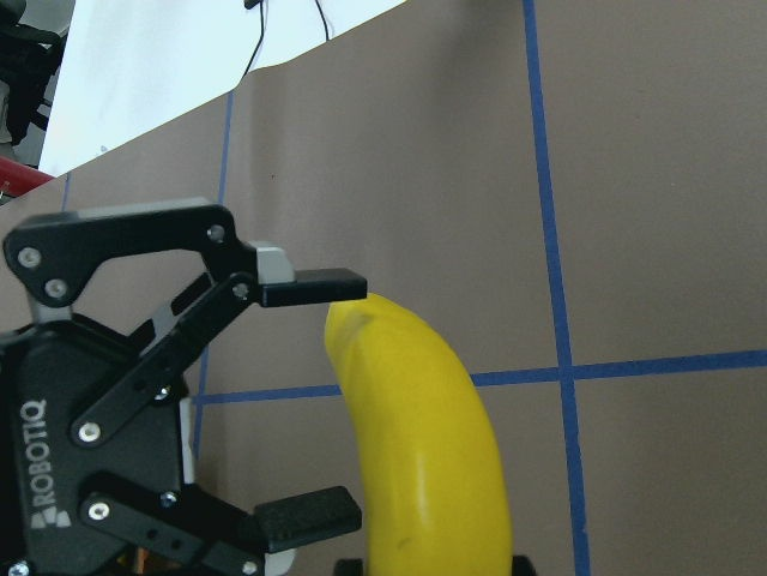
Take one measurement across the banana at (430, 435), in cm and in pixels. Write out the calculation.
True size ≈ 3.5 cm
Edges: (358, 449), (490, 425)
Size in the image = √((490 - 358)² + (449 - 425)²) = 134 px
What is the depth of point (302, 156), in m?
0.615
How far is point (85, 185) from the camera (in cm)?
89.4
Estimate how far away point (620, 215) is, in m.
0.403
